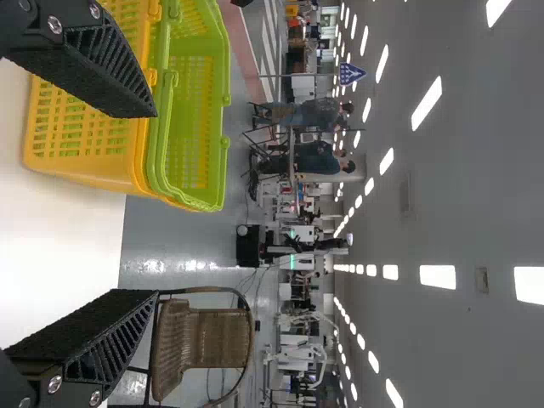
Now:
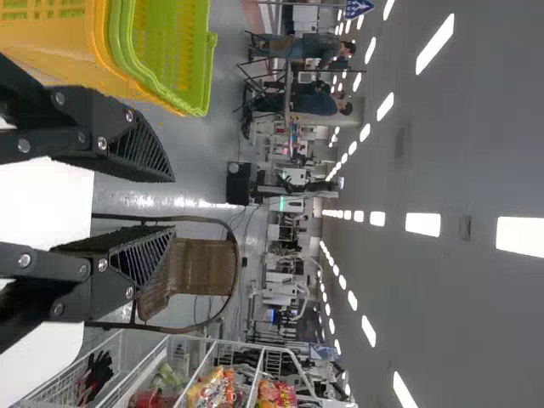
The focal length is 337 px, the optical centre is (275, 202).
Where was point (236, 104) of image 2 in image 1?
[243, 169]
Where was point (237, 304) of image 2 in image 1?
[252, 373]
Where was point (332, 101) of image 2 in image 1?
[335, 160]
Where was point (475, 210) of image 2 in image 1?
[489, 260]
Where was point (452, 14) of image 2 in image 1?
[439, 77]
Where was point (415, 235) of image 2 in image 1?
[431, 288]
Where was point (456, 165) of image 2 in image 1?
[463, 215]
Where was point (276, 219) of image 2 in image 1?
[287, 278]
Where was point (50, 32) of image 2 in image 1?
[98, 165]
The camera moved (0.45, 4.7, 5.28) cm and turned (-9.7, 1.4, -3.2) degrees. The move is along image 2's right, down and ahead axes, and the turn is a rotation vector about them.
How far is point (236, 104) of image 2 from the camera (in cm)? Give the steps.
Match in image 1: (243, 169)
Lens distortion: small
Corrected for the turn = (243, 169) rotated by (9.7, -1.4, 3.2) degrees = (237, 108)
Parallax in y = 108 - 104 = 4 px, too small to triangulate
Depth ≈ 481.9 cm
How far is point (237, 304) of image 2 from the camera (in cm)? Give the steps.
Match in image 1: (252, 373)
Lens distortion: small
Corrected for the turn = (252, 373) rotated by (9.7, -1.4, 3.2) degrees = (238, 305)
Parallax in x = 238 - 237 = 1 px, too small to triangulate
Depth ≈ 606.7 cm
